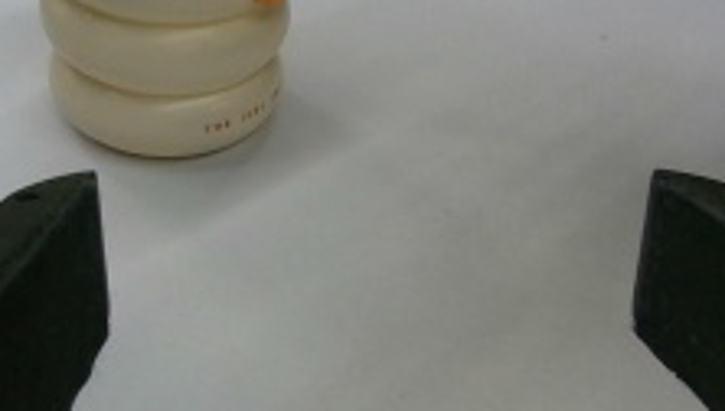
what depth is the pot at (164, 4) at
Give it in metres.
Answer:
approximately 0.241 m
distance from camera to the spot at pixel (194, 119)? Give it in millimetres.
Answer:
approximately 279 mm
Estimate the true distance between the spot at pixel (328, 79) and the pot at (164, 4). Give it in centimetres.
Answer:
approximately 13.2 cm
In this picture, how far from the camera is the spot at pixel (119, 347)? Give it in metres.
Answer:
approximately 0.230 m
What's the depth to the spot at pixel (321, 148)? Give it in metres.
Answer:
approximately 0.321 m
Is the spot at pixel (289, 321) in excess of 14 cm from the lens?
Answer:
yes
